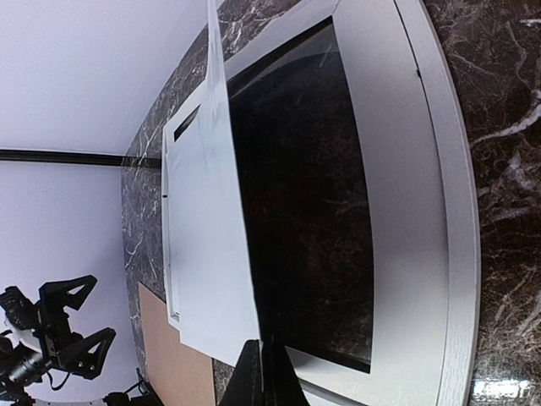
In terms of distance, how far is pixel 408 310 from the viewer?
0.486 feet

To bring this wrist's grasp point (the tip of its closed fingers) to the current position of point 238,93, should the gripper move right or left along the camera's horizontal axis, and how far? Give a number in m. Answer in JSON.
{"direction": "left", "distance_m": 0.027}

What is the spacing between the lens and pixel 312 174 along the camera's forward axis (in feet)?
0.72

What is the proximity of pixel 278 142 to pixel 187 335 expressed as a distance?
308 millimetres

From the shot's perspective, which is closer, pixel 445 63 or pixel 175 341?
pixel 445 63

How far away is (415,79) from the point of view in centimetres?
14.8

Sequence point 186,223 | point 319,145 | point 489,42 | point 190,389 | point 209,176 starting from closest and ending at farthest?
point 489,42 → point 319,145 → point 209,176 → point 186,223 → point 190,389

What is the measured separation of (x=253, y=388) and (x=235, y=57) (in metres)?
0.33

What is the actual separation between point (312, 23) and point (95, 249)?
902 millimetres

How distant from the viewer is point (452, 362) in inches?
4.77

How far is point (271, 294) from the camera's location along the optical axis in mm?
255

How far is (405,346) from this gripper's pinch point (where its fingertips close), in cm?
10.7

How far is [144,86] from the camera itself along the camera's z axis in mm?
582

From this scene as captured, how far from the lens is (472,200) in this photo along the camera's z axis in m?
0.12

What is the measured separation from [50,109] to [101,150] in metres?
0.28

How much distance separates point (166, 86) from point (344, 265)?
0.51m

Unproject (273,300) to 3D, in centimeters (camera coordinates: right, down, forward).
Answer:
(1.0, 8.8, 25.3)

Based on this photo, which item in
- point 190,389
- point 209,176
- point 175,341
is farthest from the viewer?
point 175,341

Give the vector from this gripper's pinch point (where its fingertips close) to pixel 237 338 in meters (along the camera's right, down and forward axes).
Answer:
(-0.027, 0.086, 0.179)

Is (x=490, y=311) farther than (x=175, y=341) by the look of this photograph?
No

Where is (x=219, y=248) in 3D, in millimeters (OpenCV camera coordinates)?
(-46, 48, 305)

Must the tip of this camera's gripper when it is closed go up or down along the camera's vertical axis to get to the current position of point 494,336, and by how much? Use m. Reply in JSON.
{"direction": "down", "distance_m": 0.018}

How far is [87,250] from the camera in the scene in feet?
2.66

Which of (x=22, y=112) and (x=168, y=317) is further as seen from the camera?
(x=22, y=112)

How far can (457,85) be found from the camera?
5.09 inches

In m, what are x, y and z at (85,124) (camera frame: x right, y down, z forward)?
(-0.493, -0.219, 0.684)

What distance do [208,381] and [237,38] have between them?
465 millimetres
